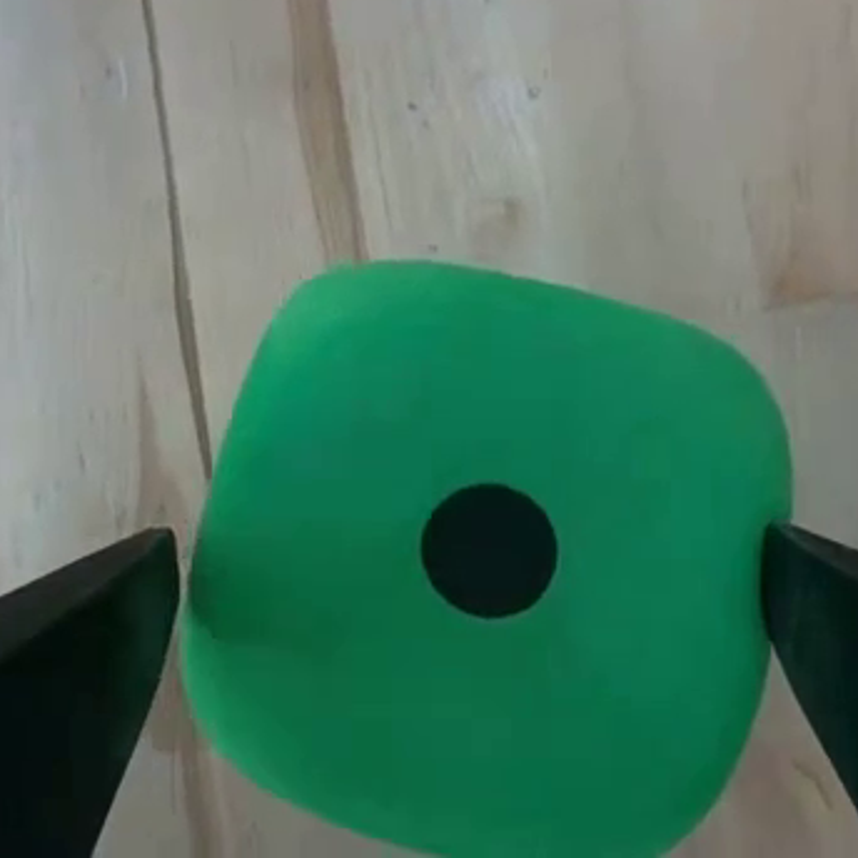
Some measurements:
Measured in the wrist cam image, the green die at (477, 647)'s vertical distance from the end effector's aim line is 0.006 m down.
